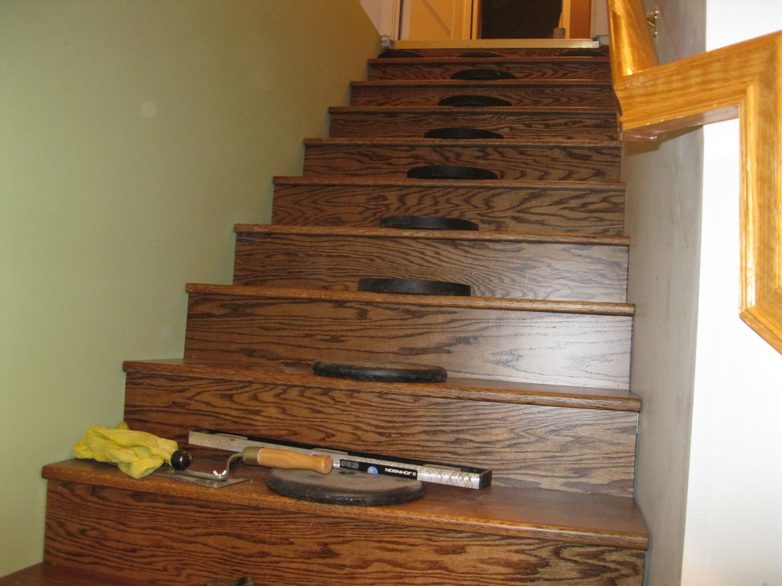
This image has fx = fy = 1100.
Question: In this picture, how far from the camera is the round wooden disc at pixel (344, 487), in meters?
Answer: 1.763 m

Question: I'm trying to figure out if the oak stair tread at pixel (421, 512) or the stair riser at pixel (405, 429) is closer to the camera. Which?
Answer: the oak stair tread

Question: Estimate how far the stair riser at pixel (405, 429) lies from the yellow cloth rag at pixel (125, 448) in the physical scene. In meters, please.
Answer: 0.495 m

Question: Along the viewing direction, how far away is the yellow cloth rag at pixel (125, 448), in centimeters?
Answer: 191.6 cm

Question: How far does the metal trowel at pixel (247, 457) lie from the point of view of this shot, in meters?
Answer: 1.885 m

